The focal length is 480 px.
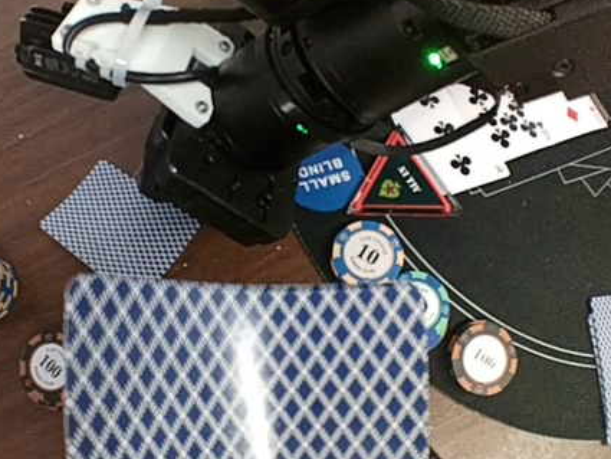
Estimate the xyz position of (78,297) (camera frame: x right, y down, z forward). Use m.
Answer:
(-0.033, 0.010, 0.065)

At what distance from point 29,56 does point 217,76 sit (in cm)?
8.2

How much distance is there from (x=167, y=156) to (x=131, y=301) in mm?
125

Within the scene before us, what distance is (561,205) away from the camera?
0.966 feet

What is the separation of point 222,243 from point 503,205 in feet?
0.583

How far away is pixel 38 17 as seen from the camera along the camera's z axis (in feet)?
0.547

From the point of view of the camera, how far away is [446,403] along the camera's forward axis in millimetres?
250

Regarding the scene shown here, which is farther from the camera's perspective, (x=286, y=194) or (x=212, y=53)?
(x=286, y=194)

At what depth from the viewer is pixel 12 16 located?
0.345m

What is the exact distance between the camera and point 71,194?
0.933ft

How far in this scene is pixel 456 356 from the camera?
0.813 ft

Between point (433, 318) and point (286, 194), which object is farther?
point (433, 318)

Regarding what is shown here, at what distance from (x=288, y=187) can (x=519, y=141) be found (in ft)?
0.593

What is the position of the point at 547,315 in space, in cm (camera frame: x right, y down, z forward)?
(14.7, 5.3, 26.8)

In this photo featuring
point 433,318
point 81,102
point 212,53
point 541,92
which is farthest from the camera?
point 81,102

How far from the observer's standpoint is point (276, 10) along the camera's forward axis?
5.16 inches

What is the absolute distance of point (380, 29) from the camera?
0.143 meters

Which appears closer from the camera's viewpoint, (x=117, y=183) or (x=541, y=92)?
(x=541, y=92)

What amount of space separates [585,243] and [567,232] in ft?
0.052

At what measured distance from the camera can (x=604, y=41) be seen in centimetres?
10.1

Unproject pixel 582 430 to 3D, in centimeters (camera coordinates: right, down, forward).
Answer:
(16.8, 12.1, 24.3)

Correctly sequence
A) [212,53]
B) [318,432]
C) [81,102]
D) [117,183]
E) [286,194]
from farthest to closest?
[81,102], [117,183], [286,194], [212,53], [318,432]

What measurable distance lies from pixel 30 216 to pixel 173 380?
26.7cm
